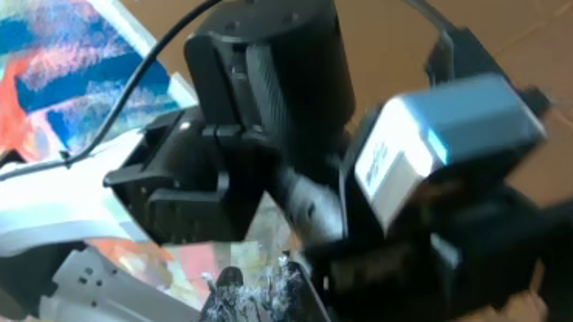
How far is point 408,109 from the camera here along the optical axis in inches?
5.46

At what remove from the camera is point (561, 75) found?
2.565 feet

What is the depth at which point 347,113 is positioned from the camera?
23.3 cm

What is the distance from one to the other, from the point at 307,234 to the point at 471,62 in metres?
0.103

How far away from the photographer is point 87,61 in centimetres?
88.5

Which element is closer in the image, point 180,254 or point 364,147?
point 364,147

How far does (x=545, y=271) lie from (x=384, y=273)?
0.068 metres

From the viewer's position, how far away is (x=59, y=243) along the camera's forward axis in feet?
1.385

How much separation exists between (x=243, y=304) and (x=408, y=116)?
0.267 ft

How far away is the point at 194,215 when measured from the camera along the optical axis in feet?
0.866

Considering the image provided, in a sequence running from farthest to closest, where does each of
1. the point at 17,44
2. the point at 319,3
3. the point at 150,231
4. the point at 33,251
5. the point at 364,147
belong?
the point at 17,44 > the point at 33,251 > the point at 150,231 > the point at 319,3 > the point at 364,147

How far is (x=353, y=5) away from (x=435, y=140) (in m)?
0.796

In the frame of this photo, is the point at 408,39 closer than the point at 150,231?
No

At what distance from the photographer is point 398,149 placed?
0.144 m

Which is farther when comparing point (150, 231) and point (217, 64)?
point (150, 231)

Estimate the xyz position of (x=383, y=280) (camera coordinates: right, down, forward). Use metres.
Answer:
(0.035, 0.043, 0.189)

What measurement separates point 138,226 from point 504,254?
194 millimetres

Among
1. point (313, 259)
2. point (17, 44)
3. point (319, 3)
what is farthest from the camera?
point (17, 44)

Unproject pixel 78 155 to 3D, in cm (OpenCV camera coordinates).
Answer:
(-13.7, -0.3, 32.2)

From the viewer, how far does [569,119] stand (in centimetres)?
70.2

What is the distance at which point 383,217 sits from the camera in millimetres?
164

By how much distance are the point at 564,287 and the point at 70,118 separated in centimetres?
90.7

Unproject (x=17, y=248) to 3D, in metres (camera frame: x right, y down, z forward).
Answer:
(-0.202, 0.066, 0.369)
